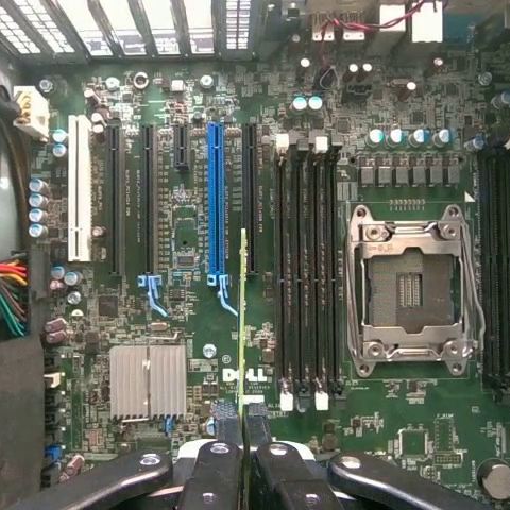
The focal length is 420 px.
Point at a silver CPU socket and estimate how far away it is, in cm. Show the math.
Position in the image: (407, 287)
Endpoints: (413, 220), (415, 362)
Size in pixels = sqrt((415 - 413)^2 + (362 - 220)^2) = 142 px
Real size: about 8.5 cm
Depth = focal length * real size / size in pixels = 420 * 8.5 / 142 = 25.1 cm
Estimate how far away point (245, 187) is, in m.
0.25
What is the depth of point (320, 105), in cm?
24.9
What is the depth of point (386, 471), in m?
0.08
